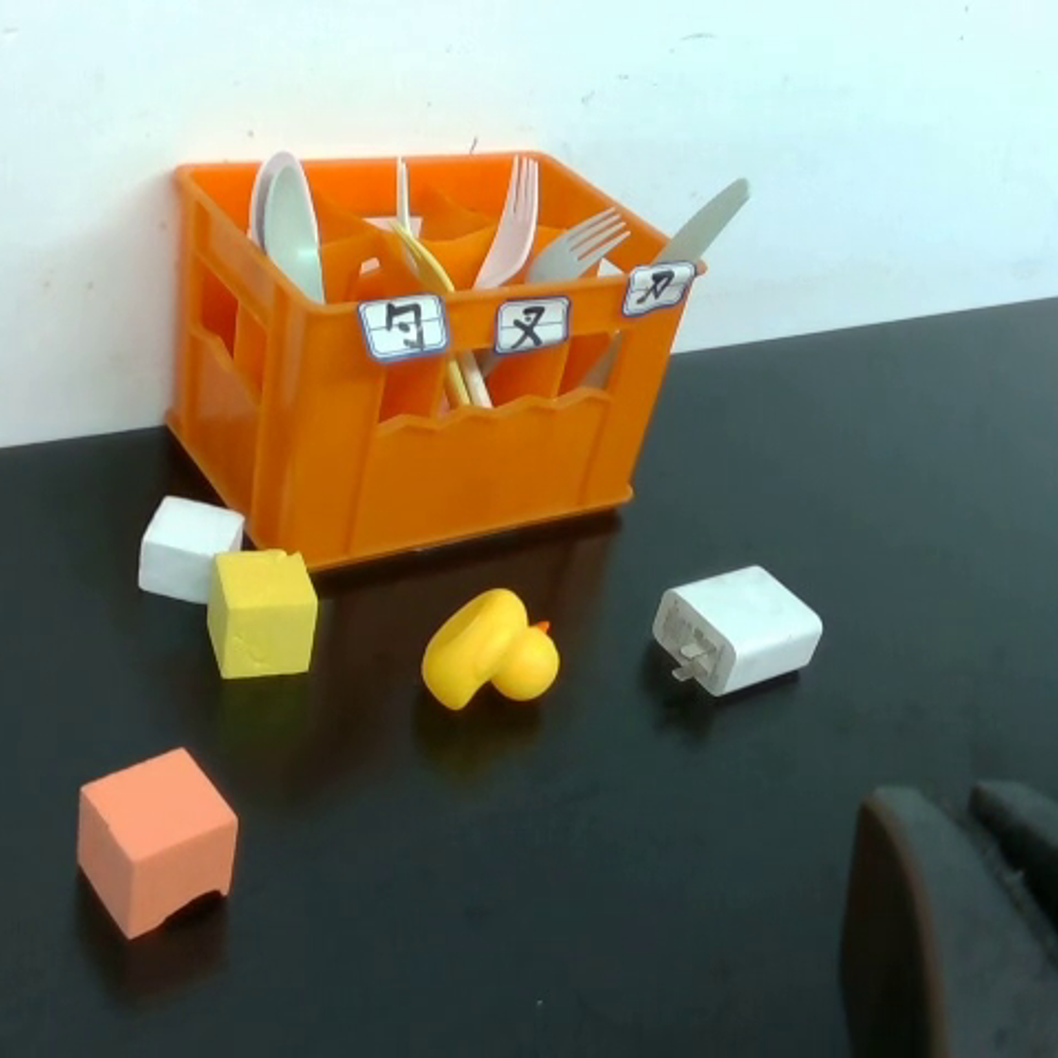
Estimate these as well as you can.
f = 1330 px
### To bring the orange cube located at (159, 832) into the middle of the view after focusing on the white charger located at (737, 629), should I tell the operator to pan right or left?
left

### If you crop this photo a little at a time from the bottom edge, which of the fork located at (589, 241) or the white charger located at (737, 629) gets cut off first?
the white charger

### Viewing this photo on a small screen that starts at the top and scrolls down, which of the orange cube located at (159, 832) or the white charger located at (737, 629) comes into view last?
the orange cube

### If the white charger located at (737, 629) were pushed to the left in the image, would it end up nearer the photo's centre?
yes

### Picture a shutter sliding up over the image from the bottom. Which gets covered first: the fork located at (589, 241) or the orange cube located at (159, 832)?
the orange cube

